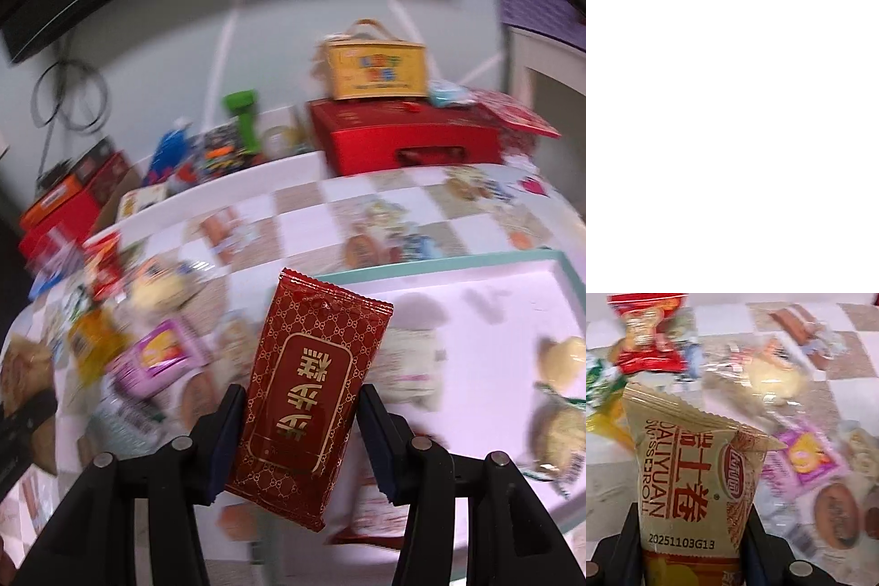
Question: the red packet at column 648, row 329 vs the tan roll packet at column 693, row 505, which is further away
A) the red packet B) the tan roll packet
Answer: A

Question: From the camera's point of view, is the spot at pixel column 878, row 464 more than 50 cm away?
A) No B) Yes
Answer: A

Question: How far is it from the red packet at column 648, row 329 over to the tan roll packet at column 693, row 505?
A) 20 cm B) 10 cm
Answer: A

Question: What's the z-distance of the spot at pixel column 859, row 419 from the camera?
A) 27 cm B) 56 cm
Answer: A

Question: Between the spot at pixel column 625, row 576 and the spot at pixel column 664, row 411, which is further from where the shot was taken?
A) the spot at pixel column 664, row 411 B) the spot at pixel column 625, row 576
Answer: A

